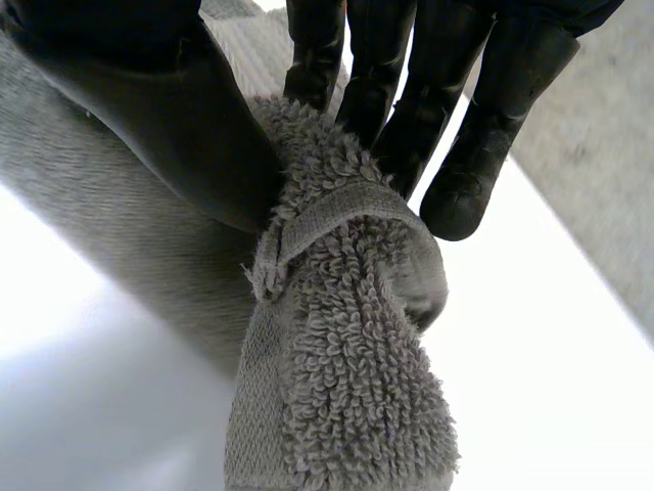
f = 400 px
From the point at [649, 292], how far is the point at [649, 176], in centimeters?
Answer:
roughly 15.3 centimeters
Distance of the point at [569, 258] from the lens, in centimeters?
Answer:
53.1 centimeters.
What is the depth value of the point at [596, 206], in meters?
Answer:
Approximately 0.557 meters.
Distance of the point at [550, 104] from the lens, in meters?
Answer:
Maybe 0.573 meters.
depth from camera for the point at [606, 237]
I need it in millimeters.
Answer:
The depth is 556 millimeters.
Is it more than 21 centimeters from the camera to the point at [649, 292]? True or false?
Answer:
true
